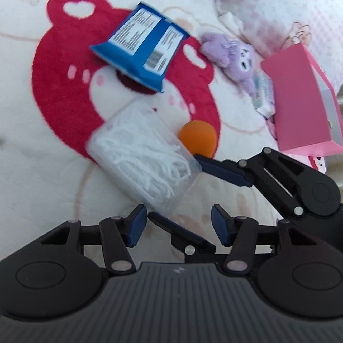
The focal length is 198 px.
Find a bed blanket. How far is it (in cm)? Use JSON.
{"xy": [18, 132], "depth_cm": 10.7}
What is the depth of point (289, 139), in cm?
30.5
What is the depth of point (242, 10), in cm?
27.1
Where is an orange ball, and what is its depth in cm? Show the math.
Pixel: (199, 137)
Opposite edges: (178, 133), (218, 141)
Size in the image = √((218 - 178)² + (141 - 133)²) = 41 px
Physical size ≈ 4.2 cm
Distance from the camera = focal length × physical size / size in the image = 198 × 4.2 / 41 = 20.3 cm
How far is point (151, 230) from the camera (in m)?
0.159
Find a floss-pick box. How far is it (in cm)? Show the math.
Pixel: (142, 155)
Opposite edges: (110, 118), (181, 197)
Size in the image = √((181 - 110)² + (197 - 118)²) = 106 px
Physical size ≈ 8.5 cm
Distance from the camera = focal length × physical size / size in the image = 198 × 8.5 / 106 = 15.9 cm
